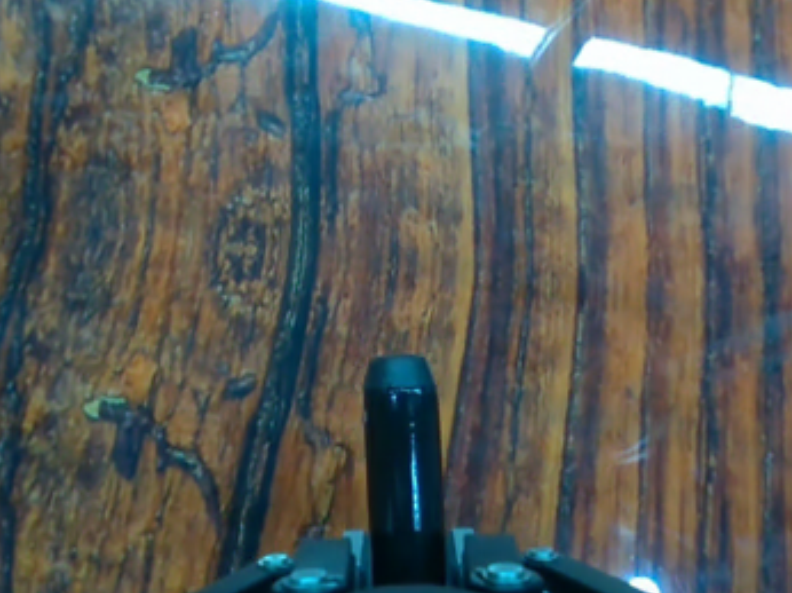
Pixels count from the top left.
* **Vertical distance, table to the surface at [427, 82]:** 0.000m
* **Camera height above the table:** 0.318m
